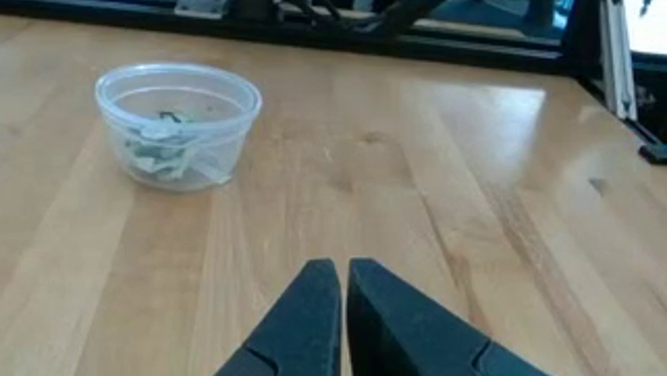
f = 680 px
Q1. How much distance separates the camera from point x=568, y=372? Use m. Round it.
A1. 0.33

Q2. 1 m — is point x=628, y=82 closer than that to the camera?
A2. yes

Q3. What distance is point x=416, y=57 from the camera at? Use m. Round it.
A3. 0.73

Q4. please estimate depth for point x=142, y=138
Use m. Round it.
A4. 0.39

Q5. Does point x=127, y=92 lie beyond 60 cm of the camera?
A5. no

